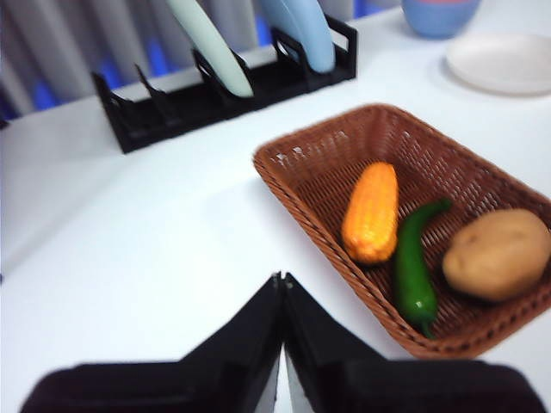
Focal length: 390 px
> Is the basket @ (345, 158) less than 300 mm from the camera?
no
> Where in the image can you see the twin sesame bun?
no twin sesame bun in view
